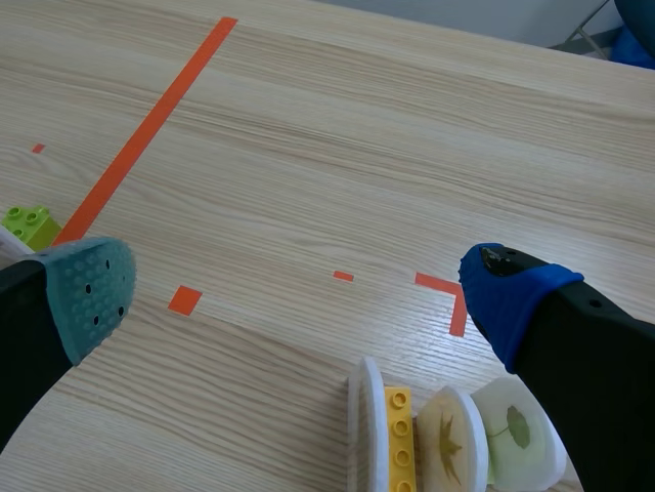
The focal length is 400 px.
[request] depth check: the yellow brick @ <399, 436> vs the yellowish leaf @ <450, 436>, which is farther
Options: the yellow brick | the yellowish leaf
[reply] the yellow brick
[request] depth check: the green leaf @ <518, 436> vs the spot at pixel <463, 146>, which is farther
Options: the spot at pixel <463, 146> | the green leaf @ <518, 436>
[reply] the spot at pixel <463, 146>
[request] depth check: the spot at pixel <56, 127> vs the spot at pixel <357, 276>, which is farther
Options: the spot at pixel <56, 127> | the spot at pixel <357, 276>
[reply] the spot at pixel <56, 127>
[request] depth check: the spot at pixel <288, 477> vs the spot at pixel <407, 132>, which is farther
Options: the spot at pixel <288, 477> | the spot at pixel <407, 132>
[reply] the spot at pixel <407, 132>
